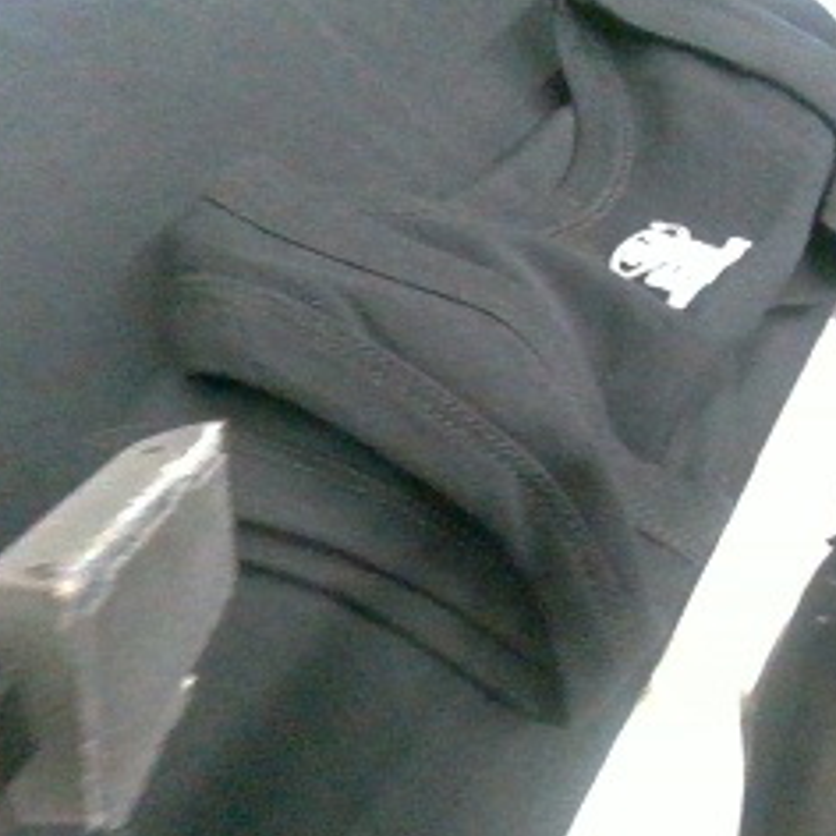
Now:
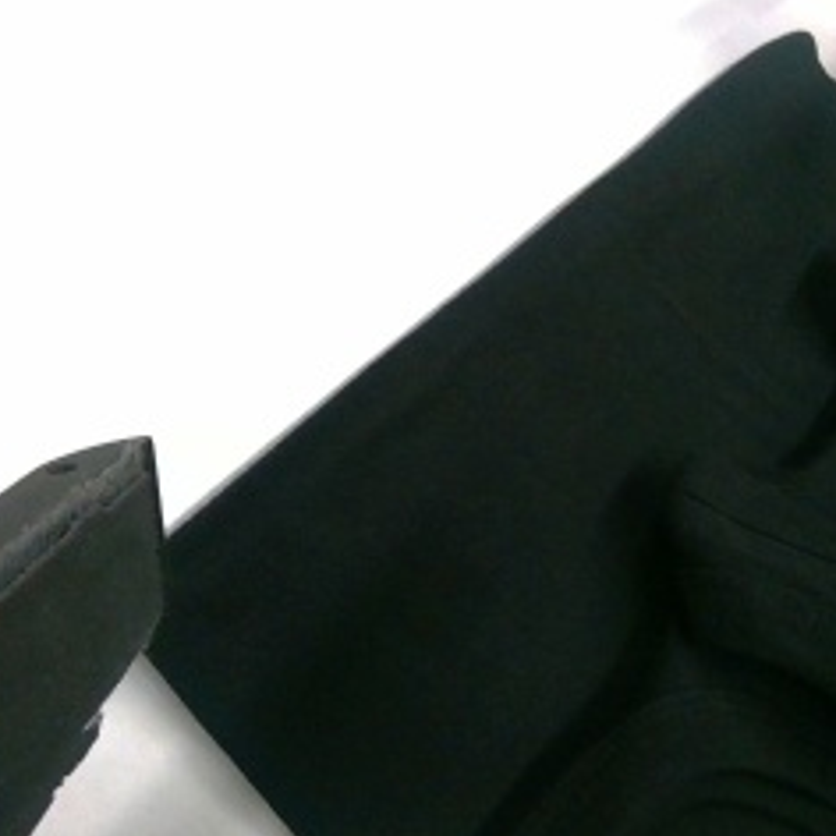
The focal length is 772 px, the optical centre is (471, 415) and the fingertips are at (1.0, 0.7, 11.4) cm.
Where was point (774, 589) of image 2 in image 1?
[258, 292]
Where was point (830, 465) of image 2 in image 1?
[469, 197]
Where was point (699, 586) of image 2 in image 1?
[182, 296]
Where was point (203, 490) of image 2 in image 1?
out of view
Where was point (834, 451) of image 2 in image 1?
[484, 183]
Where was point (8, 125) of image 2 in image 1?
out of view
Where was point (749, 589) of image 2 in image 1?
[226, 292]
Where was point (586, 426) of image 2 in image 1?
[146, 147]
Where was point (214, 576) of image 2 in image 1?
out of view
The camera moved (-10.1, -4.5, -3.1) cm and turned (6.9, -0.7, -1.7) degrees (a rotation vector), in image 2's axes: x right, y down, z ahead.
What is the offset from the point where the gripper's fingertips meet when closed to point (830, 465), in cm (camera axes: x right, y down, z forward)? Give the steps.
Same point in image 1: (469, 197)
Lens distortion: small
Without the rotation = (469, 197) rotated by (-6.9, 0.7, 1.7) degrees = (483, 295)
Disparity in x = 483 - 830 = -347 px
Pixels from centre = 483 - 471 = 12 px
Depth = (focal length * move right - pixels from centre * move ahead) / disparity = (772 * (-10.1) - 12 * (-3.1)) / (-347) = (-7797.2 - (-37.2)) / (-347) = -7760 / (-347) = 22.4 cm
Right of the camera = (x - centre x) * depth / focal length = (830 - 471) * 22.4 / 772 = 10.4 cm
Down from the camera = (y - centre y) * depth / focal length = (465 - 415) * 22.4 / 772 = 1.5 cm
Offset = (right, down, depth) - fingertips = (10.4, 1.5, 22.4) - (1.0, 0.7, 11.4) = (9.4, 0.8, 11.0) cm
Is that point where the fingertips would close? no
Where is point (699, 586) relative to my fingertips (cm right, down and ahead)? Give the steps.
Same point in image 1: (182, 296)
Lens distortion: small
Without the rotation = (182, 296) rotated by (-6.9, 0.7, 1.7) degrees = (198, 382)
Disparity in x = 198 - 699 = -501 px
Pixels from centre = 198 - 471 = -273 px
Depth = (focal length * move right - pixels from centre * move ahead) / disparity = (772 * (-10.1) - (-273) * (-3.1)) / (-501) = (-7797.2 - 846.3) / (-501) = -8643.5 / (-501) = 17.3 cm
Right of the camera = (x - centre x) * depth / focal length = (699 - 471) * 17.3 / 772 = 5.1 cm
Down from the camera = (y - centre y) * depth / focal length = (586 - 415) * 17.3 / 772 = 3.8 cm
Offset = (right, down, depth) - fingertips = (5.1, 3.8, 17.3) - (1.0, 0.7, 11.4) = (4.1, 3.1, 5.9) cm
Is that point where the fingertips would close? no
